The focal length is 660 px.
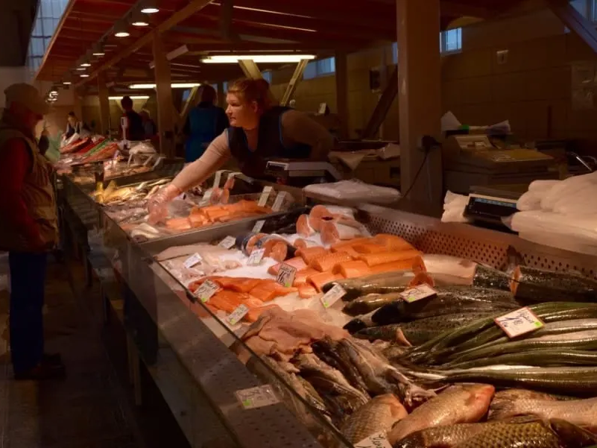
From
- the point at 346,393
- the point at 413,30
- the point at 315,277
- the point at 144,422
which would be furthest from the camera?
the point at 413,30

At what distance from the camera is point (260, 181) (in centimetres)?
515

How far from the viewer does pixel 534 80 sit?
8094mm

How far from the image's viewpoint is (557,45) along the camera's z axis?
766 centimetres

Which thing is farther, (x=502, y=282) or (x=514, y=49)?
(x=514, y=49)

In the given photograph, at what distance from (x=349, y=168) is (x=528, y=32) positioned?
381 centimetres

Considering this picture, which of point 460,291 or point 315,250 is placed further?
point 315,250

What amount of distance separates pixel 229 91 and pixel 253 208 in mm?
840

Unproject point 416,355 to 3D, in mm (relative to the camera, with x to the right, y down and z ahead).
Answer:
(360, 401, 2012)

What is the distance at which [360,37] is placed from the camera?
29.4 ft

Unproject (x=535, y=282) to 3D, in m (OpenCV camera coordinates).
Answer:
(0.80, 0.20, 2.21)

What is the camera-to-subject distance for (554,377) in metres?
1.72

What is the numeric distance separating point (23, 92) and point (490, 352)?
143 inches

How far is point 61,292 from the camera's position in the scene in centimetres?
700

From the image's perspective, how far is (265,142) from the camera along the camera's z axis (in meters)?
4.88

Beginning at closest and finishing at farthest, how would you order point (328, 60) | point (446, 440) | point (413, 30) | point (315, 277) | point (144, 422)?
point (446, 440) < point (315, 277) < point (144, 422) < point (413, 30) < point (328, 60)

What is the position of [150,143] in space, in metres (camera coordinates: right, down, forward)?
(-2.05, -1.12, 9.10)

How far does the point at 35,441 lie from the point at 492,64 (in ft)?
24.2

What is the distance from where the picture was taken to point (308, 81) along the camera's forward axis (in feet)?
47.7

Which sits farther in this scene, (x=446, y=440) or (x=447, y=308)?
(x=447, y=308)

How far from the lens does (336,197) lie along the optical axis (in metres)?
3.87

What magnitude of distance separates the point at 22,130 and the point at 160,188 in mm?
1293

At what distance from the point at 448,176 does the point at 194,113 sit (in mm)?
4895
